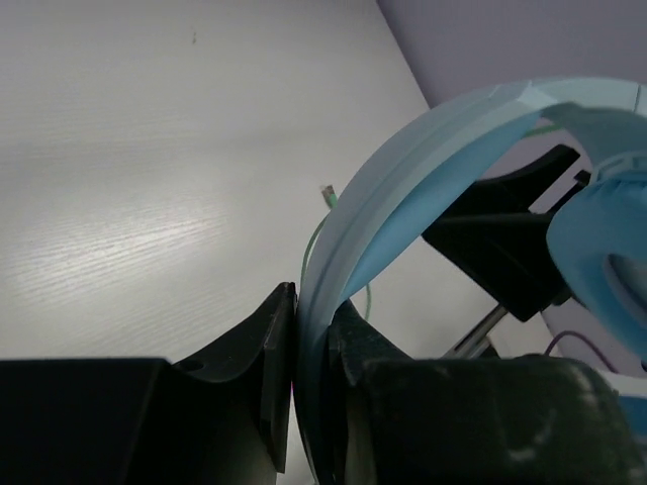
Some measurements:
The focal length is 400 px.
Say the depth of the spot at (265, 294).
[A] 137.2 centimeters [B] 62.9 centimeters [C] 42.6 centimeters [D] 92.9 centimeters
C
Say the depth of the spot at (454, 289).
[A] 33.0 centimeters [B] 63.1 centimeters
B
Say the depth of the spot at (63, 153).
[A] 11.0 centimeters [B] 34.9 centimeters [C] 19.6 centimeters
B
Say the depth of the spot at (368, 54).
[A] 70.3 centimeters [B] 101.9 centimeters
A
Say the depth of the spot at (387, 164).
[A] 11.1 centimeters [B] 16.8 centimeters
A
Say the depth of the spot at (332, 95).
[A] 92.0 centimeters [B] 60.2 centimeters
B
